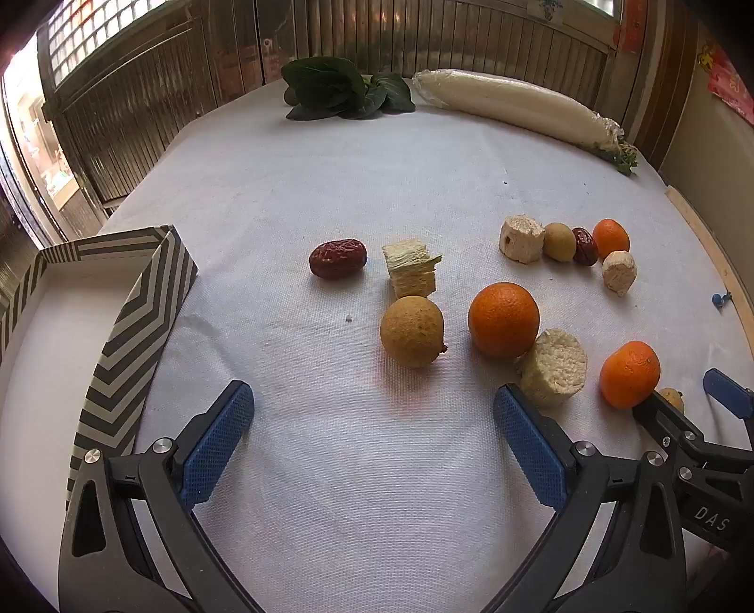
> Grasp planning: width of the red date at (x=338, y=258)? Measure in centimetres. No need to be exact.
2 centimetres.
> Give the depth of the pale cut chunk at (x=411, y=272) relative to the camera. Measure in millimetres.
119 millimetres.
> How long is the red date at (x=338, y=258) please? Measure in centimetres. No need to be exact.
3 centimetres.
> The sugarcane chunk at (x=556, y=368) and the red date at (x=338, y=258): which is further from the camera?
The red date.
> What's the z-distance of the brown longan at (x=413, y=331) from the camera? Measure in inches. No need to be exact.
4 inches.
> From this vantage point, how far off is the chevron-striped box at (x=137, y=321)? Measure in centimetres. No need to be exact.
10 centimetres.
